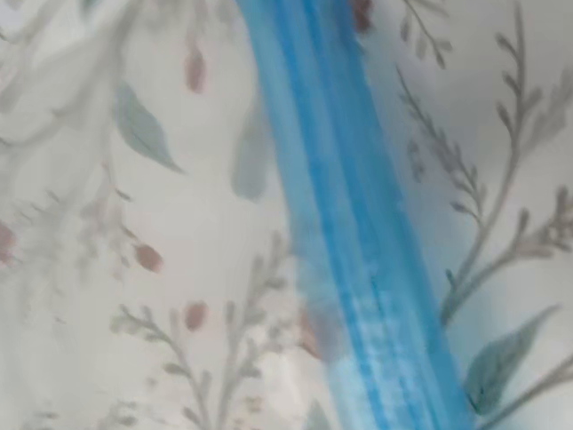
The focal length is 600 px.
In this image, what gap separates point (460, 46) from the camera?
0.449 ft

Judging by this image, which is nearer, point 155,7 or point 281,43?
point 281,43

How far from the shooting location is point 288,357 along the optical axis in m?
0.16

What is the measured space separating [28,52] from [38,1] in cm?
1.5

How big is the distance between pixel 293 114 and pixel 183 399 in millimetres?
82

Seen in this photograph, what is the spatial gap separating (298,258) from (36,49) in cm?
11.4

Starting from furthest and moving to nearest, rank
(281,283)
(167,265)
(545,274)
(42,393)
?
(42,393) > (167,265) > (281,283) > (545,274)

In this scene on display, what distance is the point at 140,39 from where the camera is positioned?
19.3 cm

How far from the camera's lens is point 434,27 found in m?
0.14

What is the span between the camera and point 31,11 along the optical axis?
219 millimetres

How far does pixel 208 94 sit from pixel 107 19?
4.4cm

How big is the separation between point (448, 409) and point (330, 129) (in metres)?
0.07

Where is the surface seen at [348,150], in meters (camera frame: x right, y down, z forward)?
(0.016, -0.014, 0.147)

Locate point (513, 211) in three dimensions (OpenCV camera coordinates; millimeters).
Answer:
(51, -1, 127)

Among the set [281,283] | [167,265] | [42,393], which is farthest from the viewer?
[42,393]

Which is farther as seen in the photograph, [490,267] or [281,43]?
[281,43]

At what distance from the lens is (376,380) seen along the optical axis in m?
0.14

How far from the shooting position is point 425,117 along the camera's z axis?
14.0 cm

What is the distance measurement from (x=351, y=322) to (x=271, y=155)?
0.05 metres

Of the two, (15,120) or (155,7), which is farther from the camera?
(15,120)

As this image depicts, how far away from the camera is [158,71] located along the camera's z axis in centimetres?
18.8

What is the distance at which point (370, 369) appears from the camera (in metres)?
0.14

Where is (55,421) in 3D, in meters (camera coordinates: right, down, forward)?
(-0.070, 0.063, 0.207)
